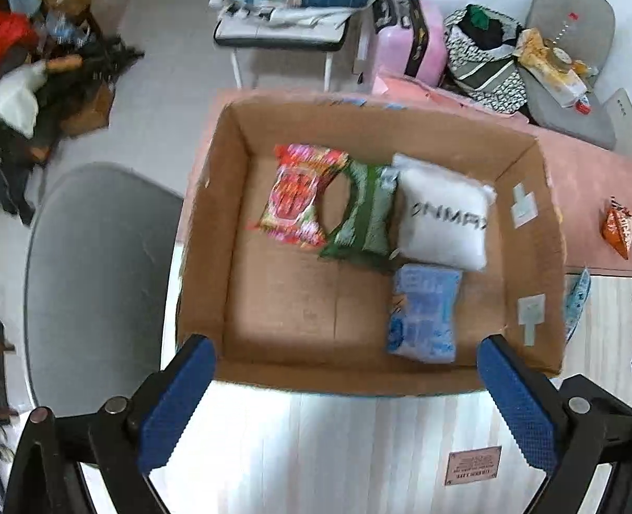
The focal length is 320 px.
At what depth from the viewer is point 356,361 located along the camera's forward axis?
33.6 centimetres

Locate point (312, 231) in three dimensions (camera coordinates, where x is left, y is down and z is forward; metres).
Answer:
(0.004, -0.026, 0.338)

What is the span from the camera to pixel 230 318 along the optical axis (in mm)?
345

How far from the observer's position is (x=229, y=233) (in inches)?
13.55

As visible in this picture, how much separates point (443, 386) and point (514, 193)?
0.818ft

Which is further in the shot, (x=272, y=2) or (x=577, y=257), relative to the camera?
(x=272, y=2)

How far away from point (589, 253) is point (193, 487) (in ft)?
2.125

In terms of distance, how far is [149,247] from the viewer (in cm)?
41.0

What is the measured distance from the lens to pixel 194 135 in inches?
49.83

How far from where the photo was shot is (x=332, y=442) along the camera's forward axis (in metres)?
0.322

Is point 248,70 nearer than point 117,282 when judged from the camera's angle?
No

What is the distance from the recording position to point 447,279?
31.1 cm

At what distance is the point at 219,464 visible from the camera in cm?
31.4

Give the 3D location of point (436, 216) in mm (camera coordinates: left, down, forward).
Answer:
(-122, -41, 309)

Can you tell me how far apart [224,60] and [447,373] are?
5.395ft

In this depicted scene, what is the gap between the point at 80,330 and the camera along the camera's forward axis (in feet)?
0.932

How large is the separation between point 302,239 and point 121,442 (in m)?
0.292

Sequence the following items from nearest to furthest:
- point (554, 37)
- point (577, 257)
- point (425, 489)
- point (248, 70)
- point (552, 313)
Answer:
point (552, 313)
point (425, 489)
point (577, 257)
point (554, 37)
point (248, 70)

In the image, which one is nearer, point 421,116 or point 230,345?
point 421,116

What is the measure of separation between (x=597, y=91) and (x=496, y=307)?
126.3 cm

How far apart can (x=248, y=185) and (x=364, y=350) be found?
0.235 m

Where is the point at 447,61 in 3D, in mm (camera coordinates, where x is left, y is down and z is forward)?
(-404, -617, 817)

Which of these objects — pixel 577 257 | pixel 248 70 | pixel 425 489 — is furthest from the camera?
pixel 248 70
